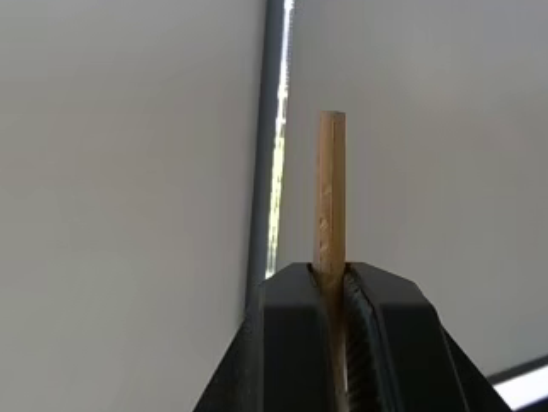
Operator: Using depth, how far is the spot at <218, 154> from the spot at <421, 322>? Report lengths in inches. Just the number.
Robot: 29.9
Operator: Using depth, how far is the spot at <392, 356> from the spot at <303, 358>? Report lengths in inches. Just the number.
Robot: 0.4
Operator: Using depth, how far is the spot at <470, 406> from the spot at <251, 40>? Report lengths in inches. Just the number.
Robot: 31.0
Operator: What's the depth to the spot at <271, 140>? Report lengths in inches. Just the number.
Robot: 33.9
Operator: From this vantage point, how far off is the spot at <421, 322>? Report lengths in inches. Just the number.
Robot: 3.0
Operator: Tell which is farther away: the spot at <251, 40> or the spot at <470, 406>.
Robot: spot at <251, 40>
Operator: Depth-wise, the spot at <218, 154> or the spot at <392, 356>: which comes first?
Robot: spot at <392, 356>
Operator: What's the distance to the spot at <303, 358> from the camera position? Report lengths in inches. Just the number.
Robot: 2.7
